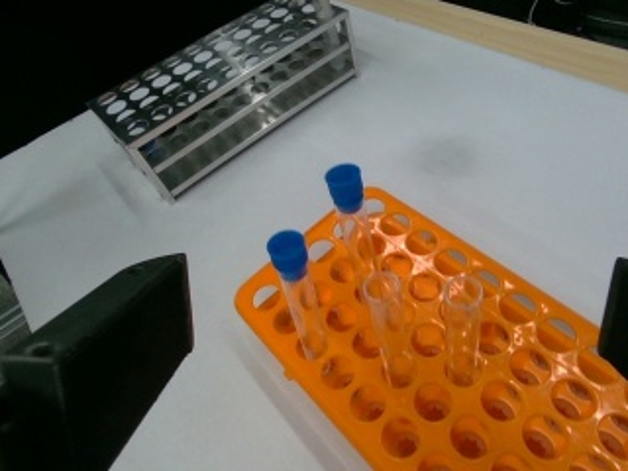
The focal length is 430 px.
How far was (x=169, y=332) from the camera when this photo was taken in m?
0.09

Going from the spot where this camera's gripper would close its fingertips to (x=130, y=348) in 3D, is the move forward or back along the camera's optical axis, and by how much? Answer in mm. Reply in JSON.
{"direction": "back", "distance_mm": 37}

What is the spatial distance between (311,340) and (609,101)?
0.34 metres

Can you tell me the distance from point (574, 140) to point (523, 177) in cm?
6.0

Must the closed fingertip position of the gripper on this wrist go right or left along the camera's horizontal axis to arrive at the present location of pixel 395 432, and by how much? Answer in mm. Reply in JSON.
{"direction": "right", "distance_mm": 20}

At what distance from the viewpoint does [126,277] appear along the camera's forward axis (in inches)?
3.29

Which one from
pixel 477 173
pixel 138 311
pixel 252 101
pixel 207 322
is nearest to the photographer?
pixel 138 311

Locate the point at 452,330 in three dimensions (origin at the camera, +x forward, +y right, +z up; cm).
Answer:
(17.3, 5.8, -4.0)

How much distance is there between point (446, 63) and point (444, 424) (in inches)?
15.00

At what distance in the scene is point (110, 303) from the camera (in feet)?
0.24

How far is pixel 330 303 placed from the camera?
0.24 m

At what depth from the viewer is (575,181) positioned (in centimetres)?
31.1

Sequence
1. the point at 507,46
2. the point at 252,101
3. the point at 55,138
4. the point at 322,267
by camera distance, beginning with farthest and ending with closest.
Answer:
the point at 55,138
the point at 507,46
the point at 252,101
the point at 322,267

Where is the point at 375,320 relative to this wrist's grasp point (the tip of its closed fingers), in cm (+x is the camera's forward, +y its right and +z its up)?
(6.6, 0.7, -2.7)

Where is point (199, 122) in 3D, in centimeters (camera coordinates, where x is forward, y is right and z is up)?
(39.8, -10.3, 10.3)

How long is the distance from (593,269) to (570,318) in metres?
0.08

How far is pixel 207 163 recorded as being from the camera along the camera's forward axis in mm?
413

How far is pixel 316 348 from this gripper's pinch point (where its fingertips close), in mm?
124

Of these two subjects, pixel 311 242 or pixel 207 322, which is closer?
pixel 311 242

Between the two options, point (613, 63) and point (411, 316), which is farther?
point (613, 63)

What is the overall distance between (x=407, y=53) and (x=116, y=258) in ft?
1.20

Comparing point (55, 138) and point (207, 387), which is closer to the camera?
point (207, 387)

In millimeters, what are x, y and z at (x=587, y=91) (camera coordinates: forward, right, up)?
(368, 251, 132)

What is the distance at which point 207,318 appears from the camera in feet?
1.05

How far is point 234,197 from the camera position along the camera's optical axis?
396 millimetres

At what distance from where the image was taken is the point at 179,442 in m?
0.27

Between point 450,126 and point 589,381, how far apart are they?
0.26m
